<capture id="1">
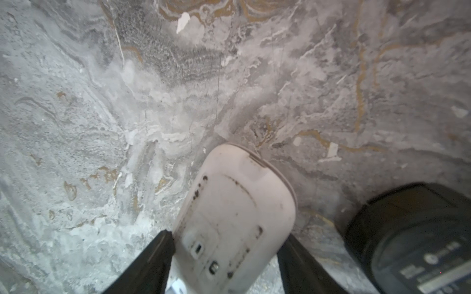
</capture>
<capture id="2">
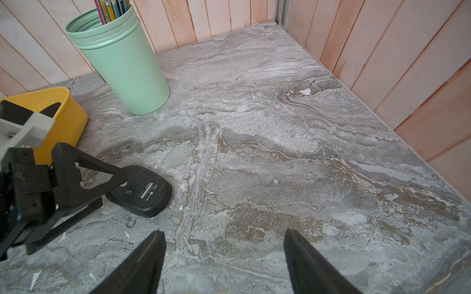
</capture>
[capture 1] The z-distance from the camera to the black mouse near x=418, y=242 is 6.5 cm.
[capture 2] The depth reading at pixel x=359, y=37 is 33.7 cm.
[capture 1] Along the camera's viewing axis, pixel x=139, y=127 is 12.2 cm out.
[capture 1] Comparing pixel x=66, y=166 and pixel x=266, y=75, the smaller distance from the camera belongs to pixel x=266, y=75.
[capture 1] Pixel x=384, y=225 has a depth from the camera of 7.3 cm.
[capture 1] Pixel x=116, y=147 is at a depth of 12.7 cm.
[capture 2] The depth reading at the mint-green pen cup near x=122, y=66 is 28.7 cm.
